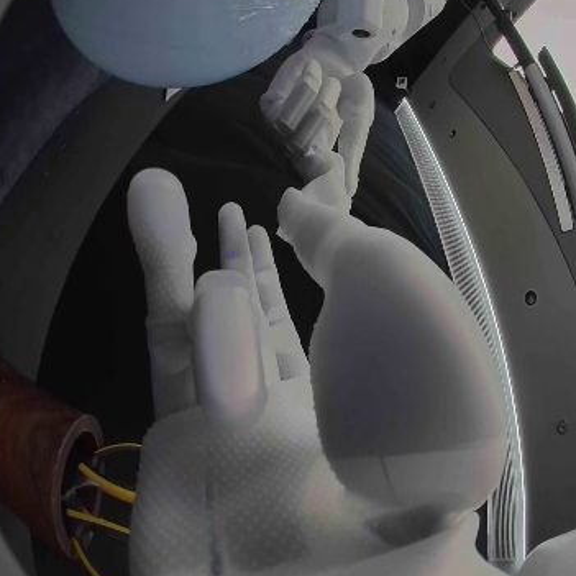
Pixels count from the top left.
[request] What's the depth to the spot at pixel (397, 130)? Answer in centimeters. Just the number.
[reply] 199
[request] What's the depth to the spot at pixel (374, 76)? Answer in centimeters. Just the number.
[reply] 204
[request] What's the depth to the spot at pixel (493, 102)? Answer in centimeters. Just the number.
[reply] 100
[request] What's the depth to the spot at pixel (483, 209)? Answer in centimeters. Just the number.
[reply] 114
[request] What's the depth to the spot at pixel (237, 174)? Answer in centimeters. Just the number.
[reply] 76
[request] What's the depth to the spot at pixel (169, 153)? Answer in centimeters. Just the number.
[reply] 65
